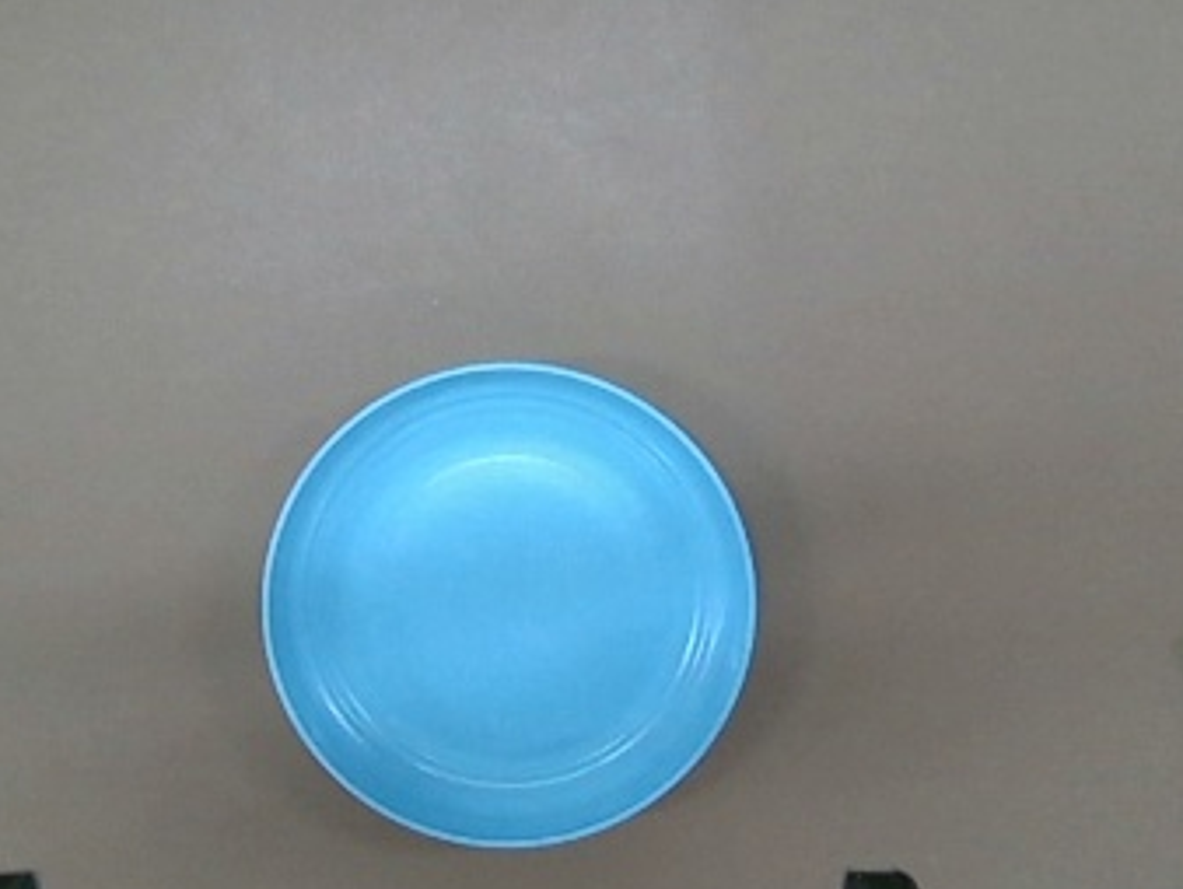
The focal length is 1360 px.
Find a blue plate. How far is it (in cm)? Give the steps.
Position in the image: (509, 568)
Edges: (264, 605), (754, 605)
Span in pixels = 754 - 264 = 490 px
Actual span: about 19.8 cm
Distance = focal length * actual span / span in pixels = 1360 * 19.8 / 490 = 55.0 cm
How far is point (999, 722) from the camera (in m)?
0.57
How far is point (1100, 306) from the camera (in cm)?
56.6
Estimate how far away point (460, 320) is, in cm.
56.1
